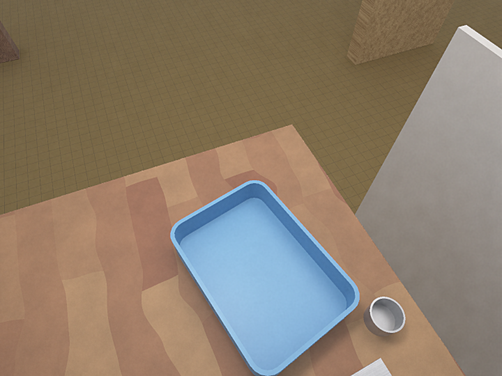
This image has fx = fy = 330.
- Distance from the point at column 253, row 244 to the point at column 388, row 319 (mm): 203
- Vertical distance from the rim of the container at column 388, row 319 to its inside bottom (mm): 26
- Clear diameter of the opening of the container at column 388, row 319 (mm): 38
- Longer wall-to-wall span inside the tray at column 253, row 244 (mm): 216
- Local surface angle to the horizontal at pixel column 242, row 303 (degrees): 0
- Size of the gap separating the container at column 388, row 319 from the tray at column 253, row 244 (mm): 18
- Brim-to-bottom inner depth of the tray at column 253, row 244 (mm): 41
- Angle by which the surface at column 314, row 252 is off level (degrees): 90
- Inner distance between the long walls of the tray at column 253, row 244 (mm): 149
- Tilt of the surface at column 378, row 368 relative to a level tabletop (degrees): 0
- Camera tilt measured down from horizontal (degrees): 56
